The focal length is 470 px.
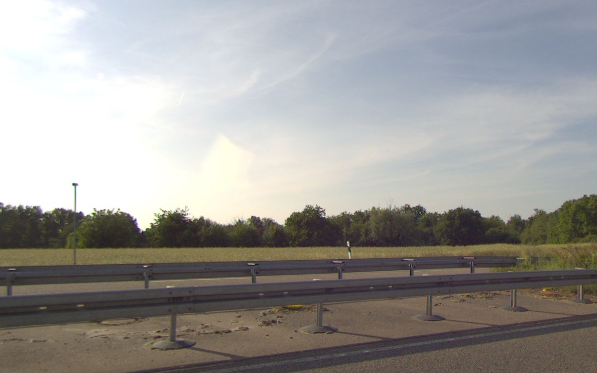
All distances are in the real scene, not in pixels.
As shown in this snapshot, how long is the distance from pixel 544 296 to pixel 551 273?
992 mm

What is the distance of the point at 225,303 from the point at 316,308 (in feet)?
8.21

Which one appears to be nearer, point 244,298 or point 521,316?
point 244,298

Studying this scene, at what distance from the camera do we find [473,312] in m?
7.52

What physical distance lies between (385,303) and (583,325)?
10.8 ft

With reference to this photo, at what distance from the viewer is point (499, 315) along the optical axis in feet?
23.3

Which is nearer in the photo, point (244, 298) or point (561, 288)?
point (244, 298)

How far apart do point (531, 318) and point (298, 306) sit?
3915 millimetres

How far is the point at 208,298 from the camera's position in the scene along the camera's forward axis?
5.79 m

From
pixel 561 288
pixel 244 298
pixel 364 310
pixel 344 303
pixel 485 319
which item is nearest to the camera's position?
pixel 244 298

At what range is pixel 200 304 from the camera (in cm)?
573

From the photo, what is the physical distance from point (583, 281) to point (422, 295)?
15.3 feet

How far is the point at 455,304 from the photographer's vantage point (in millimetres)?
8312

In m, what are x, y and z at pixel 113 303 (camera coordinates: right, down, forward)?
(-2.01, 1.24, 5.41)

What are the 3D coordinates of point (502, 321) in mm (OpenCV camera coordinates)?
(3107, 1967, 6734)

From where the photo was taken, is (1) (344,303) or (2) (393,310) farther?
(1) (344,303)

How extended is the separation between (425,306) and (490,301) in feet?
6.07

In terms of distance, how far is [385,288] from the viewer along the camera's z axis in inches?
266

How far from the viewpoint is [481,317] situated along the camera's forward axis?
7.02 m

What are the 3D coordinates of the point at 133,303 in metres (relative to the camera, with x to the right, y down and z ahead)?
(-1.81, 1.26, 5.47)

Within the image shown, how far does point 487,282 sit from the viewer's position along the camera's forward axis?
7.63 metres

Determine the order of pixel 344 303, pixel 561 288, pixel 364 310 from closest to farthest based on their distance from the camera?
1. pixel 364 310
2. pixel 344 303
3. pixel 561 288

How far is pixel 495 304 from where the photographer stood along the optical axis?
8.15 metres
